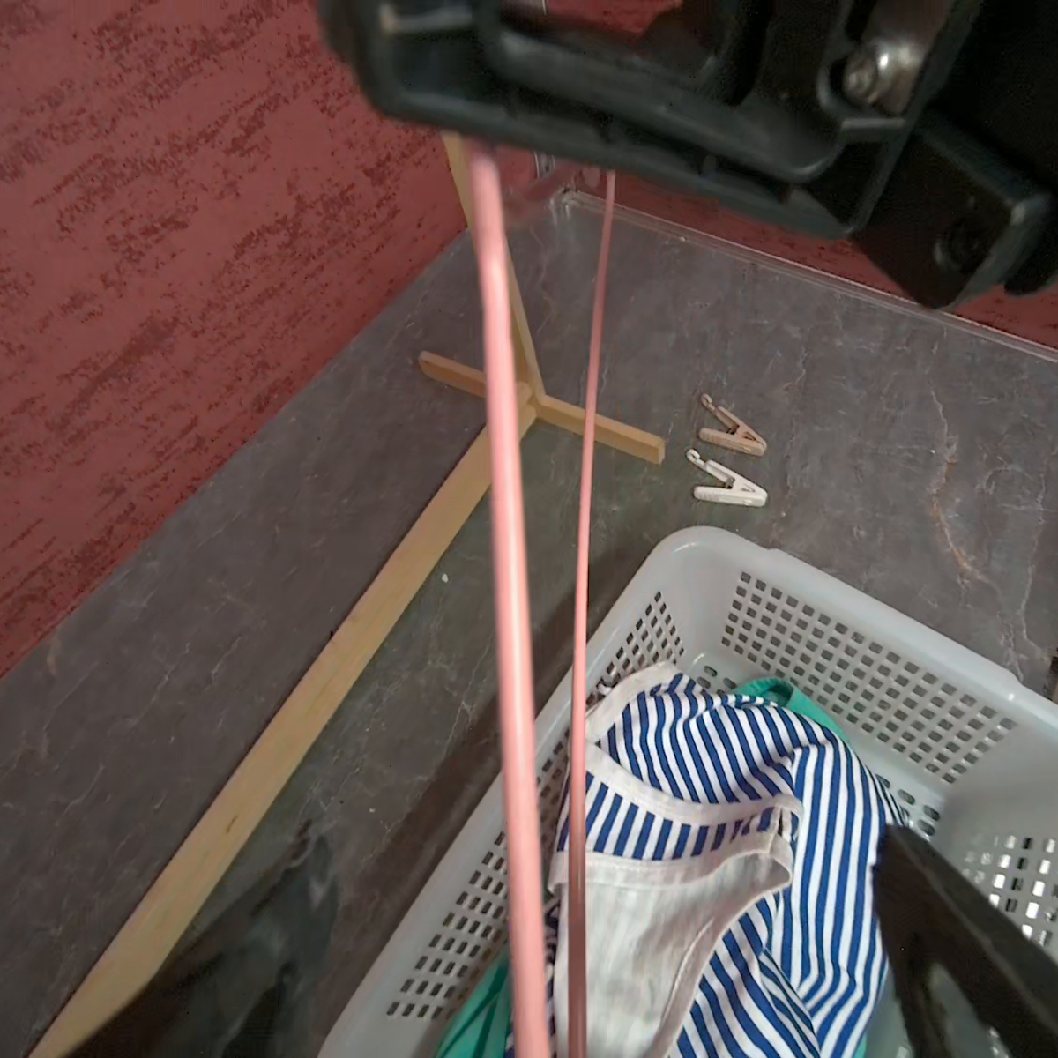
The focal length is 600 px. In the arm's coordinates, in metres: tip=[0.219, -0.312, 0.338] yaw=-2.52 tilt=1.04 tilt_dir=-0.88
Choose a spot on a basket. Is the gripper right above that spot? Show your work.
Basket: at (1050, 733)
Where the gripper would land: (661, 907)
Offset right in the picture ≈ 0.199 m
Offset up in the picture ≈ 0.070 m
Picture right, in the arm's axes = (cos(yaw), sin(yaw)) = (cos(-2.52), sin(-2.52)) = (-0.813, -0.582)
Picture up, in the arm's axes = (-sin(yaw), cos(yaw)) = (0.582, -0.813)
Move = offset right × picture right + offset up × picture up = 0.199 × (-0.813, -0.582) + 0.070 × (0.582, -0.813) = (-0.121, -0.173) m
New position = tip + move = (0.219, -0.312) + (-0.121, -0.173) = (0.098, -0.485) m
Length of the move = √((-0.121)² + (-0.173)²) = 0.211 m
Lined up (within 0.02 m)? 0.211 ≥ 0.02, so no
